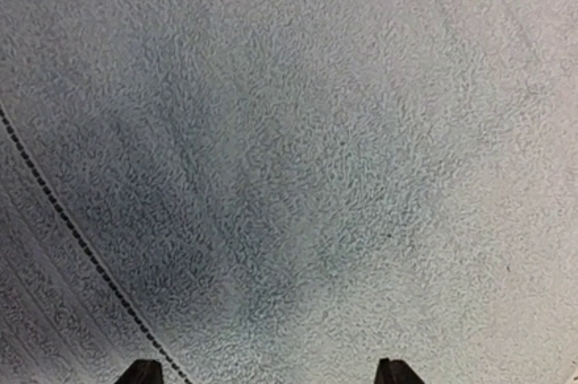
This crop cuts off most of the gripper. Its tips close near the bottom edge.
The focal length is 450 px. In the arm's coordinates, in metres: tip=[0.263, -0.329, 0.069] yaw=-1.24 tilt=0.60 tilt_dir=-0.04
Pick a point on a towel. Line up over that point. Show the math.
Towel: at (341, 109)
Going straight down, the gripper lands at: (227, 317)
Error right in the image ≈ 0.045 m
Error up in the image ≈ 0.078 m
Image right, in the arm's axes = (cos(yaw), sin(yaw)) = (cos(-1.24), sin(-1.24)) = (0.325, -0.946)
Image up, in the arm's axes = (-sin(yaw), cos(yaw)) = (0.946, 0.325)
Move = error right × image right + error up × image up = 0.045 × (0.325, -0.946) + 0.078 × (0.946, 0.325) = (0.088, -0.017) m
Goal = tip + move = (0.263, -0.329) + (0.088, -0.017) = (0.351, -0.346) m
Distance to move = √(0.088² + (-0.017)²) = 0.090 m
Lined up already (within 0.02 m)? 0.090 ≥ 0.02, so no
